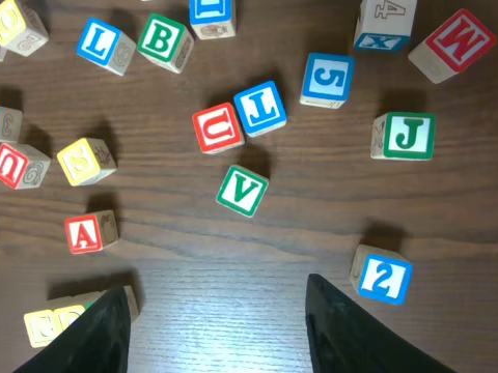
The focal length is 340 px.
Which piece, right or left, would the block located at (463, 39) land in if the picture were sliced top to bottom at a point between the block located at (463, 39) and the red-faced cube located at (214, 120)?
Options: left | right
right
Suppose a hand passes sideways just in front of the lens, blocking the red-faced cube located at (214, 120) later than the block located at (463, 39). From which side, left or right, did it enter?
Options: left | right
right
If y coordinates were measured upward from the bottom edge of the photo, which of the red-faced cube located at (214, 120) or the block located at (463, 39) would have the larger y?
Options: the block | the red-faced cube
the block
